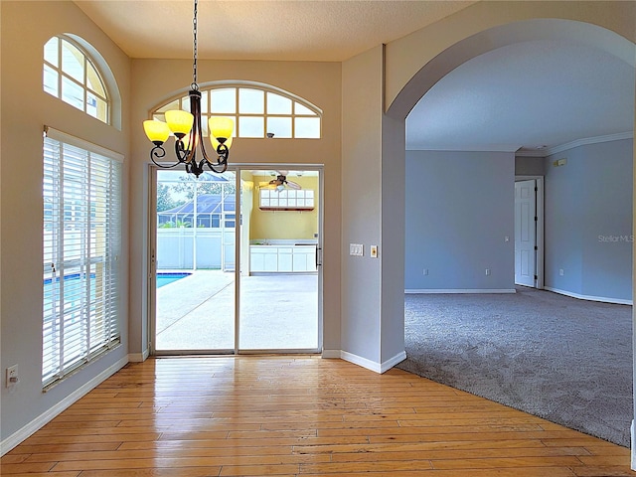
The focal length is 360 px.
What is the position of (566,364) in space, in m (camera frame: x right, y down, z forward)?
(2.47, 1.25, 3.54)

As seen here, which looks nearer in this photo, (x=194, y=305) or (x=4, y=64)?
(x=4, y=64)

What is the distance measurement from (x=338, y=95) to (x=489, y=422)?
3206mm

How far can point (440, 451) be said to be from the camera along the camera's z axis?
2199mm

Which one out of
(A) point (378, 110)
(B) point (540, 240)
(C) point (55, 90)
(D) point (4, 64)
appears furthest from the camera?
(B) point (540, 240)

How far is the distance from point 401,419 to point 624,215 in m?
6.25

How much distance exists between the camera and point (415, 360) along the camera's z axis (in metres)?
3.69

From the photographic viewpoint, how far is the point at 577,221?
6.84m

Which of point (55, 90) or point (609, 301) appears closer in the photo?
point (55, 90)

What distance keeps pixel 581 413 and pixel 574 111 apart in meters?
4.48

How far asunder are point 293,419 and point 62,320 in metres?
1.89

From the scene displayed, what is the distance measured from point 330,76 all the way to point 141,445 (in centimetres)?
357

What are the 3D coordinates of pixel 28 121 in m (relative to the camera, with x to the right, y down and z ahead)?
(-1.89, -0.76, 2.33)

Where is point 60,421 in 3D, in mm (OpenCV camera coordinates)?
(-1834, 1304, 2539)

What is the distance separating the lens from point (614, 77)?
13.4 ft

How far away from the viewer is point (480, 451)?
86.5 inches

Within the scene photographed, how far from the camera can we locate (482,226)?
24.0 ft

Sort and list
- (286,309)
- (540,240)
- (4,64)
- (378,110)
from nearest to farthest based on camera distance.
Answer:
1. (4,64)
2. (378,110)
3. (286,309)
4. (540,240)

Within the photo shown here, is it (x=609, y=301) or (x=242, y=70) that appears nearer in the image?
(x=242, y=70)

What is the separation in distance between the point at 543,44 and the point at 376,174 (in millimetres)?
2004

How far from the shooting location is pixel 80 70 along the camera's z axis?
9.93 ft

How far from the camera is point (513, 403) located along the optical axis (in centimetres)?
278

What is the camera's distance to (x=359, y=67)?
356 cm
